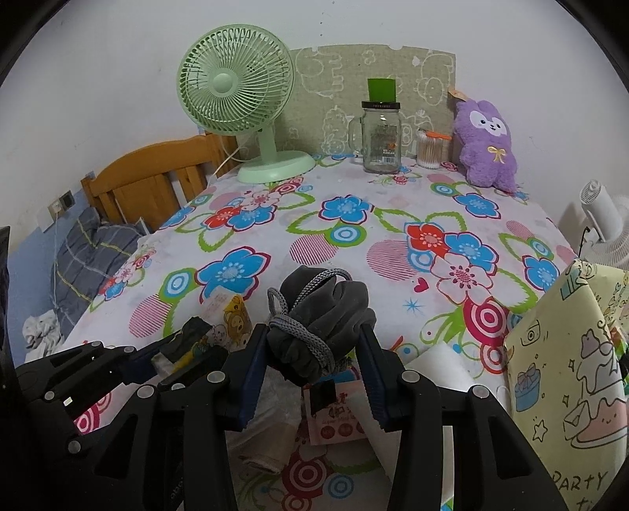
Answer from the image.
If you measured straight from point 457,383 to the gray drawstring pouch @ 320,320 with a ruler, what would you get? 8.8 cm
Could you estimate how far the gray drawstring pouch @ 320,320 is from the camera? 11.3 cm or so.
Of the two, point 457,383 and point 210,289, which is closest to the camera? That's point 457,383.
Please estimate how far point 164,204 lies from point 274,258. It's about 73.8 cm.
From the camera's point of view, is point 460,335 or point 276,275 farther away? Point 276,275 is the more distant one.
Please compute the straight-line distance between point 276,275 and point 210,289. ~7.2 cm
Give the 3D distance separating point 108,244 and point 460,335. Roughly 103.6 cm.
